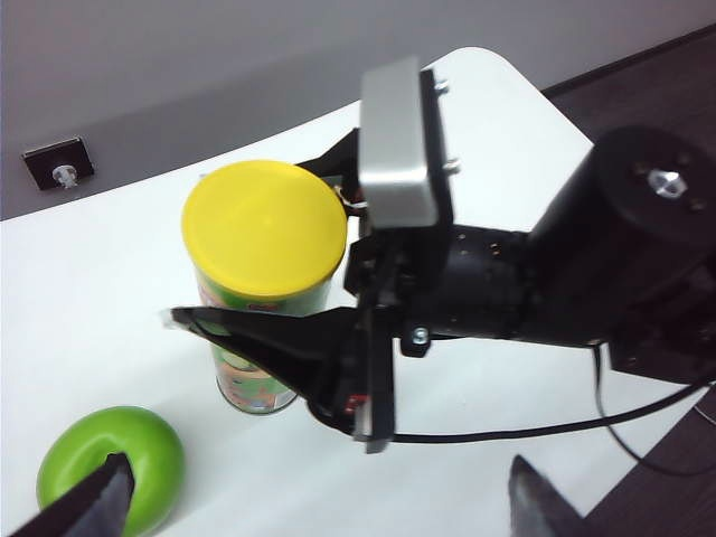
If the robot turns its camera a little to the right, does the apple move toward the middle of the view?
no
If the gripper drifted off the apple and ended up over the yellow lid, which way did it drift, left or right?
right
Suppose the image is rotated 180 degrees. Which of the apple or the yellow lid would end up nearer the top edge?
the apple
